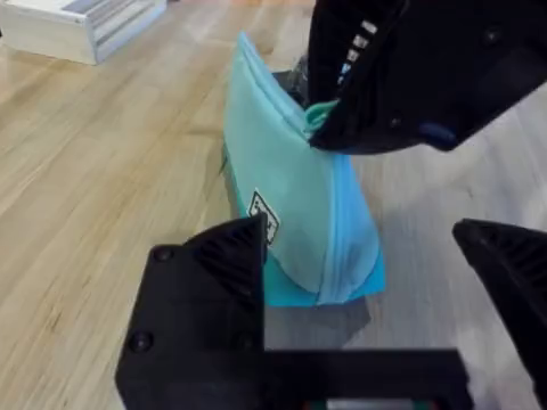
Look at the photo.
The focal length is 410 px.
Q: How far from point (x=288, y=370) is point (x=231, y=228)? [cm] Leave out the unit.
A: 8.0
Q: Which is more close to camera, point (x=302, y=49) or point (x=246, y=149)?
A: point (x=246, y=149)
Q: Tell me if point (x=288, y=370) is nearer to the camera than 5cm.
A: No
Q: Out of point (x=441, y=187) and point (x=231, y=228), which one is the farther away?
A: point (x=441, y=187)
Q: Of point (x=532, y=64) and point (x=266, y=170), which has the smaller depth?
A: point (x=532, y=64)
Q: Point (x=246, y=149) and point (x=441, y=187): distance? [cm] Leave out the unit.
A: 19.8
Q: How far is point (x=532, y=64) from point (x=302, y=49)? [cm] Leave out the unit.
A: 49.8
